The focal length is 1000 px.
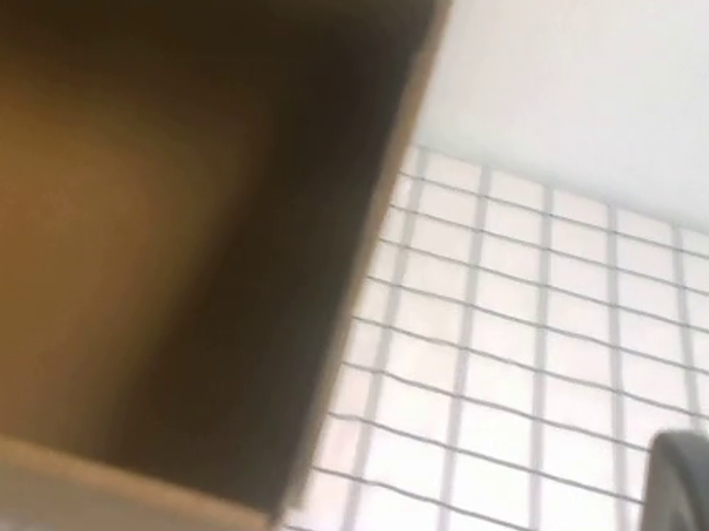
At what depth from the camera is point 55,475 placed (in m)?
0.203

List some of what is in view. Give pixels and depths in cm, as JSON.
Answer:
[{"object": "table", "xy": [515, 399], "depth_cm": 58.9}]

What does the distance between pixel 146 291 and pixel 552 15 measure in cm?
38.2

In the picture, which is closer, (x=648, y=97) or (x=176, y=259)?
(x=176, y=259)

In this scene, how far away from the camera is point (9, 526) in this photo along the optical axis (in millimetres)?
236

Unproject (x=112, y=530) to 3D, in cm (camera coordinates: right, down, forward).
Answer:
(-5.3, 5.8, 21.7)

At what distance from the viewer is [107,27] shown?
48.5 centimetres

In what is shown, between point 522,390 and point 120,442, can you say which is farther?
point 522,390

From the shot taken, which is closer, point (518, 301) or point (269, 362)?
point (269, 362)

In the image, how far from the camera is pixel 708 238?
2.452ft

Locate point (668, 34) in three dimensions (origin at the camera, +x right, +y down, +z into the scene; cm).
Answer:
(20.0, -14.8, 65.7)

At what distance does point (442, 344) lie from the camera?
2.003 ft

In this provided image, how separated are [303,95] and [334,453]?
0.190m

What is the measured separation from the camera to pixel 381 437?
54.7cm

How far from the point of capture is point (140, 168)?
43.7 cm

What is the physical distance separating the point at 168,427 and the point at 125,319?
4.9 cm

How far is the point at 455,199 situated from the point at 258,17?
0.264m

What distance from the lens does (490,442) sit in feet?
1.834
